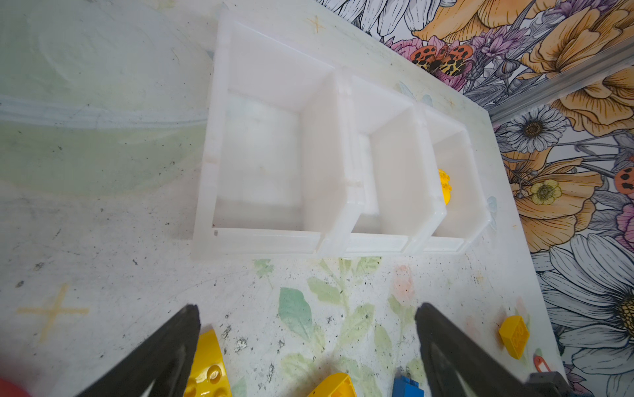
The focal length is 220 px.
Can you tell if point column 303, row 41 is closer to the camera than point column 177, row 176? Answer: No
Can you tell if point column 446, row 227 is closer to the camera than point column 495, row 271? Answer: Yes
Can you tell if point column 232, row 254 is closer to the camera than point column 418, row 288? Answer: Yes
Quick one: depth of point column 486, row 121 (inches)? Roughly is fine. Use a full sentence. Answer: Looking through the camera, point column 486, row 121 is about 24 inches away.
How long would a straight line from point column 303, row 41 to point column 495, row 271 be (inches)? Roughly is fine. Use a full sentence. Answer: The segment joining point column 303, row 41 and point column 495, row 271 has a length of 20 inches.
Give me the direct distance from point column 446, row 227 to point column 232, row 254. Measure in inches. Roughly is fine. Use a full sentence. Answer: The distance of point column 446, row 227 from point column 232, row 254 is about 13 inches.
